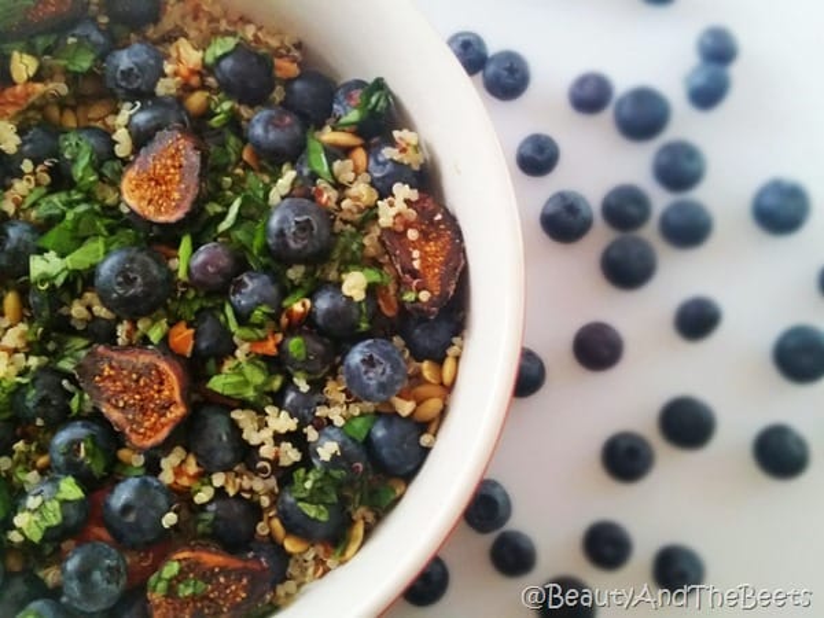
### How far is the blueberry at (133, 282) from me, looking through this camera in m?
It's roughly 0.340 m from the lens.

### camera to the fig slice at (426, 256) distance pls
Give it in m.
0.345 m.

### The blueberry at (133, 282) — how wide is it in reality in m?
Looks like 0.016 m.

### Looking at the scattered blueberry at (780, 206), how wide is it in m?
0.013 m, roughly.

### Judging by the image, how wide do you think the fig slice at (426, 256) is in m?
Close to 0.016 m.

